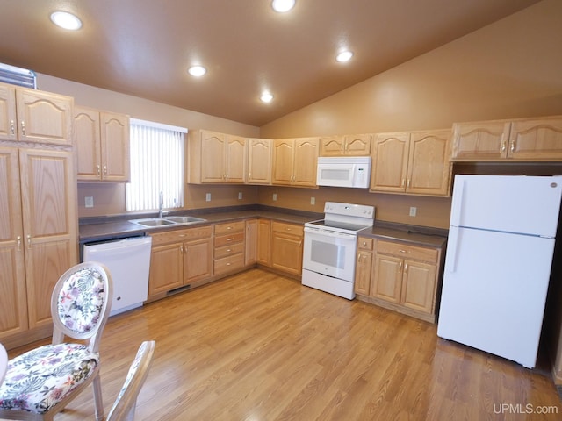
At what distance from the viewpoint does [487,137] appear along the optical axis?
2598mm

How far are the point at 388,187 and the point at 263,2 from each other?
91.4 inches

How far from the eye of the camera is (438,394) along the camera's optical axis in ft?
6.50

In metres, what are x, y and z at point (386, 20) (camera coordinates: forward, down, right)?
(2.47, -1.70, 0.95)

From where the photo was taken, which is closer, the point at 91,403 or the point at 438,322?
the point at 91,403

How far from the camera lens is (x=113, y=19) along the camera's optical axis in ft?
6.77

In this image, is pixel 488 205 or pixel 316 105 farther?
pixel 316 105

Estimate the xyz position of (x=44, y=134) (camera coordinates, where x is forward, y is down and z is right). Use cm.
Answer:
(218, -60, -187)

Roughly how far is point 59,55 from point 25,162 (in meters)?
1.02

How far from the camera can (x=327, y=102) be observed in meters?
4.08

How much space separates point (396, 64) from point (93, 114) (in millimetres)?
3427

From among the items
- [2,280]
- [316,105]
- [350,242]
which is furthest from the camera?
[316,105]

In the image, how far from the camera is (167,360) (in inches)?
87.2

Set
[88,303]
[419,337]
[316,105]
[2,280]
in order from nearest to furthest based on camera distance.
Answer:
[88,303] → [2,280] → [419,337] → [316,105]

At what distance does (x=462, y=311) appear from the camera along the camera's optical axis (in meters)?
2.55

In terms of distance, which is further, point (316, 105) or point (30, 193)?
point (316, 105)

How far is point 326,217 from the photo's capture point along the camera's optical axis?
4.15 m

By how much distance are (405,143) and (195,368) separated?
3.10 m

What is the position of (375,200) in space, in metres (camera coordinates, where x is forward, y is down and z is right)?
(3.76, -0.14, 1.29)

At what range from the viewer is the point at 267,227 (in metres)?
4.28

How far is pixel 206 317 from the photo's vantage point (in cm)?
289

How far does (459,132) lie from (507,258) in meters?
1.25

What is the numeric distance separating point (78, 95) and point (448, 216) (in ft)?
13.9
